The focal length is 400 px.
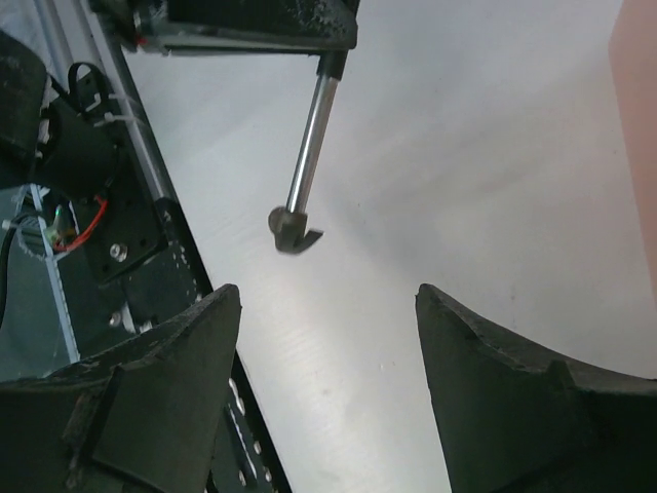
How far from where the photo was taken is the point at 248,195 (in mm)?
305

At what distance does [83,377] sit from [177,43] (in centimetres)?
12.2

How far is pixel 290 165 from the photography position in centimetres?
29.9

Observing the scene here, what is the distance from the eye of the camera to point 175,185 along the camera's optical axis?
1.076ft

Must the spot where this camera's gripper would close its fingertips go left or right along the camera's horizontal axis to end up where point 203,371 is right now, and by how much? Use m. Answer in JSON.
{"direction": "left", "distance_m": 0.032}

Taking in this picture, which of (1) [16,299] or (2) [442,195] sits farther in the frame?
(1) [16,299]

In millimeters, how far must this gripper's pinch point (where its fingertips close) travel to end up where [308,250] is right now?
133

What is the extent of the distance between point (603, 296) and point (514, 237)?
5.6cm

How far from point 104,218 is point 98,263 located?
0.123 ft

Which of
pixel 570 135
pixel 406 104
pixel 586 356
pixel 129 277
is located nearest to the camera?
pixel 586 356

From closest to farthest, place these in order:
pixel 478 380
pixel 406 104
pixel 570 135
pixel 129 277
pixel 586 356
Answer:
1. pixel 478 380
2. pixel 586 356
3. pixel 570 135
4. pixel 406 104
5. pixel 129 277

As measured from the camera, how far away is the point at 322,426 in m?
0.255

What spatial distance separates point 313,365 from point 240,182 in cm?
14.8

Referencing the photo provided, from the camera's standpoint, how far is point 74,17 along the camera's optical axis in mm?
402

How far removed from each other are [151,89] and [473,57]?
0.273 m

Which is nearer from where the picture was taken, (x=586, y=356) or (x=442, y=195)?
(x=586, y=356)

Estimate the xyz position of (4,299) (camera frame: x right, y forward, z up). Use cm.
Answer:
(-29.3, 35.5, -4.7)

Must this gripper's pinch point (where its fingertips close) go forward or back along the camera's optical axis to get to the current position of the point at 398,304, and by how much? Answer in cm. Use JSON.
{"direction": "forward", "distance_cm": 10.6}

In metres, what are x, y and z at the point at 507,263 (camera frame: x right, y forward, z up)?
(0.106, 0.240, -0.010)

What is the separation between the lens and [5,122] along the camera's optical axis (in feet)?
0.766

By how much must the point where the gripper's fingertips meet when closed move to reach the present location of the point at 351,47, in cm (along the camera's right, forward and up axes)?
(1.0, 2.4, 10.3)

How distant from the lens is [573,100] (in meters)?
0.246

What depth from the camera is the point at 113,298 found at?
318 mm

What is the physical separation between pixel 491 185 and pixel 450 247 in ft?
0.153

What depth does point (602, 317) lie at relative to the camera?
22.0cm

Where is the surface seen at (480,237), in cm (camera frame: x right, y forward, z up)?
(9.2, 24.8, 0.5)
